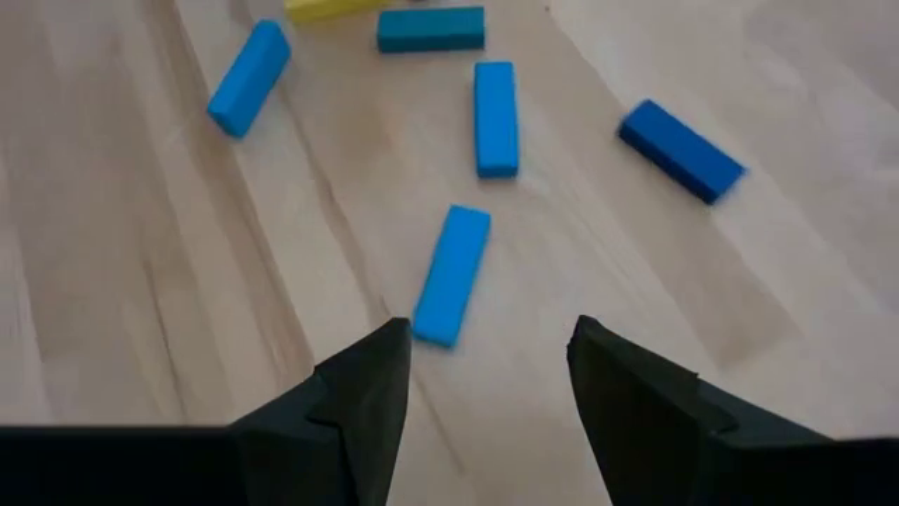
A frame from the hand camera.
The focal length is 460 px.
[request] If I want the fingers aimed exactly at the long blue block at <688, 156>, how do I shift them without going forward?
[reply] It needs 125 millimeters right and 18 millimeters up.
[request] How far does the long blue block at <688, 156> lie from the point of view of this shot?
[reply] About 259 millimeters.
[request] Could you tell me how far to the left or right the blue bar at <454, 264> is from the fingers?
[reply] Roughly 10 millimeters left.
[request] Would the gripper still be short of the blue bar at <454, 264> after advancing 200 millimeters in the direction it points? Reply YES or NO.
[reply] NO
